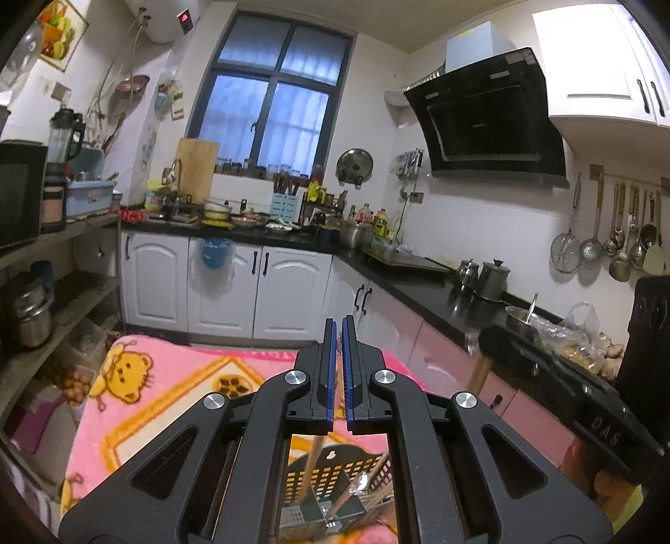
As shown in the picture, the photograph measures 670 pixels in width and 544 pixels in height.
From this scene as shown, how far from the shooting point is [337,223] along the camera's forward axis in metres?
1.741

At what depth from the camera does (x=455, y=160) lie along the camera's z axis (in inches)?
48.28

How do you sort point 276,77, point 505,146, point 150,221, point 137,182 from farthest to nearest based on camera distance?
point 276,77
point 137,182
point 150,221
point 505,146

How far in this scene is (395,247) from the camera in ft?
5.369

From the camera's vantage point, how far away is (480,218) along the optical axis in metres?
1.190

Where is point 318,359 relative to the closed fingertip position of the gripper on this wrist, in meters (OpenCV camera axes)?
(-0.005, -0.002, -0.044)

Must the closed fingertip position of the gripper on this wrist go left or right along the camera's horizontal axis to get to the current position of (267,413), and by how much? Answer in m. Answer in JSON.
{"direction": "left", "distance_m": 0.018}

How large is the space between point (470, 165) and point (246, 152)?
61.35 inches

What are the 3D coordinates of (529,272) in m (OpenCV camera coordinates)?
(0.849, 0.025, 0.889)

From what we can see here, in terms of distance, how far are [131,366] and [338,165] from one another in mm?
1850

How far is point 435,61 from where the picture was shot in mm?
1477

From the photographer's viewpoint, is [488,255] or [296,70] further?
[296,70]

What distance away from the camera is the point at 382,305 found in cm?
100.2

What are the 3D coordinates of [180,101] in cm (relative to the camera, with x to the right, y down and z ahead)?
(-111.8, -119.5, 134.1)

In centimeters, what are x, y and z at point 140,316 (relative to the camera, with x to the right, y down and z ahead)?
(-115.0, 29.5, 118.9)

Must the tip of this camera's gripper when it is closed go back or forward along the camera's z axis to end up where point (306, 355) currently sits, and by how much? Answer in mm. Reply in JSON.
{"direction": "back", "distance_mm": 41}

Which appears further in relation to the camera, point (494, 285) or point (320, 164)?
point (320, 164)

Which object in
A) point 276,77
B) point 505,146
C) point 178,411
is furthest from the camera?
point 276,77

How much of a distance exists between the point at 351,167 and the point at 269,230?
858mm

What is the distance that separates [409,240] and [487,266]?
79.2cm

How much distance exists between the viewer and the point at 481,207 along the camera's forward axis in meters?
1.184

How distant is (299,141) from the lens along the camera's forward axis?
1893mm

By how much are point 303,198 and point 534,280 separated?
159.5 centimetres

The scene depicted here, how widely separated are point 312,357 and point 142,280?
149.7cm

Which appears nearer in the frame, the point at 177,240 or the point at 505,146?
the point at 505,146

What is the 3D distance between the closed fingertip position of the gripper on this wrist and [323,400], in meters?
0.061

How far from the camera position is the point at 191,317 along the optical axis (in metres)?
1.319
